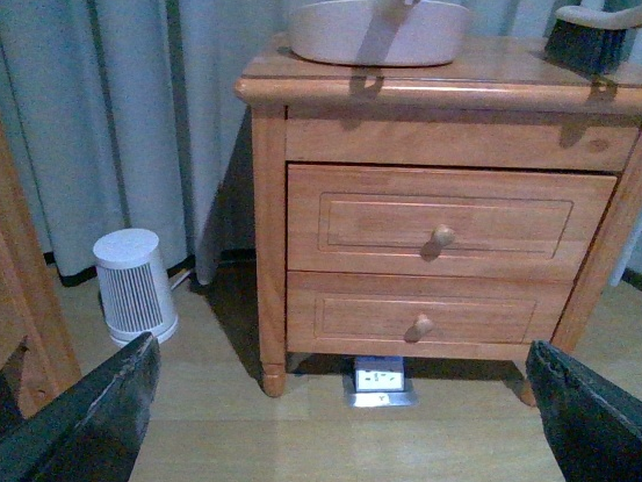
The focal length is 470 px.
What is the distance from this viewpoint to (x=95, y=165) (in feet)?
2.782

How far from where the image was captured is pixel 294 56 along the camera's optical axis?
0.581 m

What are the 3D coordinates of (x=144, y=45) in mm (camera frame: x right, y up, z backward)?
(-284, 313, -739)

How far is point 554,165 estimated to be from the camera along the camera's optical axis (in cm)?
52.8

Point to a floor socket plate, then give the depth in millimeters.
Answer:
(380,381), 728 millimeters

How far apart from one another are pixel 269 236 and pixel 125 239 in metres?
0.374

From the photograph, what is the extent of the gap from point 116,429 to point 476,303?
60.4cm

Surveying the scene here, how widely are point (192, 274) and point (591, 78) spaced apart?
805mm

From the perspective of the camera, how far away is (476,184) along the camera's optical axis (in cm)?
54.1

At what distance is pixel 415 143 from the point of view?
511 millimetres

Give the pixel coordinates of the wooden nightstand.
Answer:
(442, 221)

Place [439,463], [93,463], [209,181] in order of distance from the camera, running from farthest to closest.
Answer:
[209,181] > [439,463] > [93,463]

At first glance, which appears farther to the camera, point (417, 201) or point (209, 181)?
point (209, 181)

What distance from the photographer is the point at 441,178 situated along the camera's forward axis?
53.8cm

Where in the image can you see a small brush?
[605,31]

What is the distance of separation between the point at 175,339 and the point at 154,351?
79.8 centimetres

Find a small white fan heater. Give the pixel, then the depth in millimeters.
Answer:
(134,282), 773 millimeters

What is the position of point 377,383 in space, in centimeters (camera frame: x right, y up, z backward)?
(8.9, -22.5, -72.5)

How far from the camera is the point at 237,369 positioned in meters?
0.780

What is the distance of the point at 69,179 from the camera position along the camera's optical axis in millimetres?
807

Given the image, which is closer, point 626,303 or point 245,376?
point 245,376

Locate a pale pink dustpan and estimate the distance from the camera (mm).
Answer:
[380, 29], 502 mm
